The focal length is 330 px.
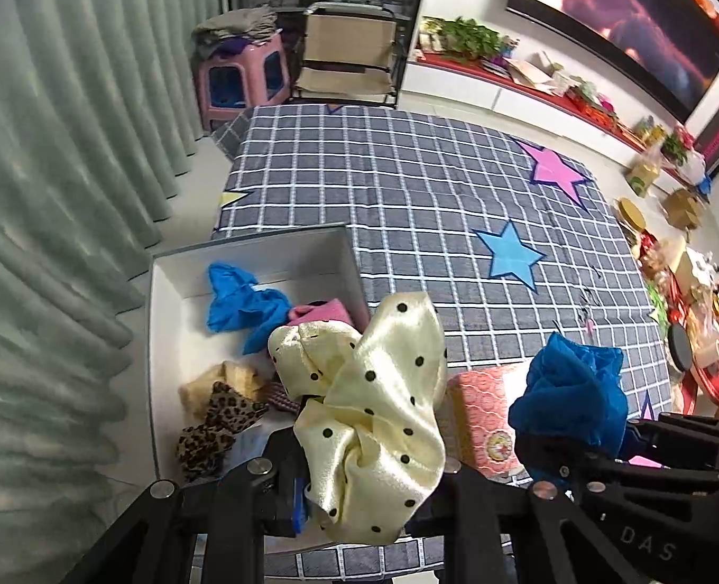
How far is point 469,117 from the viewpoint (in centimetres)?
162.0

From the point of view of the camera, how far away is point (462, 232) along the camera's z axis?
0.46 meters

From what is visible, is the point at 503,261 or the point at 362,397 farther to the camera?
the point at 503,261

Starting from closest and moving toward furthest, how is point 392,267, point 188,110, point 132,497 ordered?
point 392,267
point 132,497
point 188,110

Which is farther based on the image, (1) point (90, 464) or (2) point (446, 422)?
(1) point (90, 464)

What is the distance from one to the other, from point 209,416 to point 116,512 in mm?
845

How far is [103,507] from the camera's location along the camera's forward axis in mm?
577

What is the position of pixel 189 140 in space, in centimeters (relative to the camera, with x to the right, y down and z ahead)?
(-72.3, -67.1, 115.4)

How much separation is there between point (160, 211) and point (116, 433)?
780 millimetres

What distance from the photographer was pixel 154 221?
1.03 meters

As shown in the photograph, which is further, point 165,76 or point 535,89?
point 535,89

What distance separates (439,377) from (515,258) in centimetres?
44.1

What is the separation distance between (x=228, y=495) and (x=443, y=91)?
196.4cm

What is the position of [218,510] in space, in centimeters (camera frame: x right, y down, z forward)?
(-3.2, 4.9, 5.6)

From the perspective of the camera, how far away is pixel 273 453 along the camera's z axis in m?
0.08

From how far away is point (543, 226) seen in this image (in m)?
0.50

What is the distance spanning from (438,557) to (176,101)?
4.851ft

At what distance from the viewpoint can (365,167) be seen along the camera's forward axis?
19.61 inches

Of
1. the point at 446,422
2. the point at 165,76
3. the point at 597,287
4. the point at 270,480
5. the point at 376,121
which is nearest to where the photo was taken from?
the point at 270,480

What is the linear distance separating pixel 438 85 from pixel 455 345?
1.69 m

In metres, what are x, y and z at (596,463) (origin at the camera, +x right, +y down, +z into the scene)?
(0.091, 0.061, 0.085)

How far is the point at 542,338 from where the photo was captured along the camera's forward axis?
39.9 cm

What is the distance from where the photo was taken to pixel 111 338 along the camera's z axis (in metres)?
0.73
